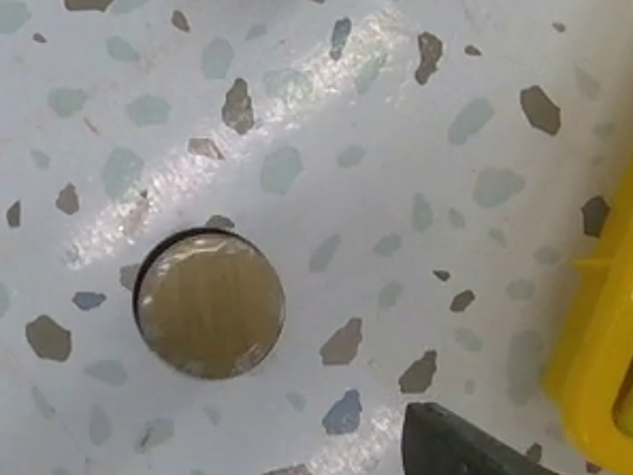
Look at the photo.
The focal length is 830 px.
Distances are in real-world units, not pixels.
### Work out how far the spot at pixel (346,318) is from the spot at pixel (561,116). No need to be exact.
112 millimeters

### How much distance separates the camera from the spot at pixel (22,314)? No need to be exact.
295 millimeters

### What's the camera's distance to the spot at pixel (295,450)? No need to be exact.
308 millimeters

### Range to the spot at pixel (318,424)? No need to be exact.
310 millimeters

